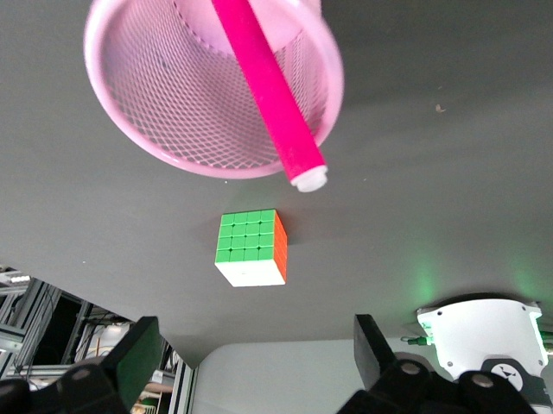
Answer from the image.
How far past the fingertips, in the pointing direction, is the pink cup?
0.005 m

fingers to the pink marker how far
0.113 m

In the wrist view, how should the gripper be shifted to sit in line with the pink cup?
left 0.044 m and up 0.117 m

